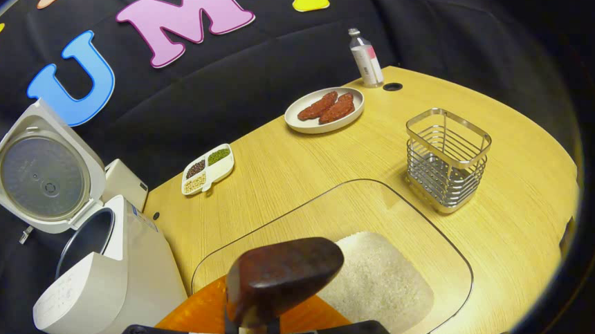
- For the log: distance between the surface at 176,328 and the surface at 129,171 (centimeters)?
- 63.2 centimeters
- Hey, which is nearer the camera, the surface at 89,95 or the surface at 176,328?
- the surface at 176,328
- For my depth test, please say which of the surface at 313,112 and the surface at 121,294 is the farther object.
- the surface at 313,112
- Is the surface at 129,171 out past 80 centimeters from the camera?
- nope
- Distance of the surface at 359,144 from camera < 80 centimeters?
- yep
- Camera distance of the surface at 257,314 (centimeters)?
- 6.6 centimeters
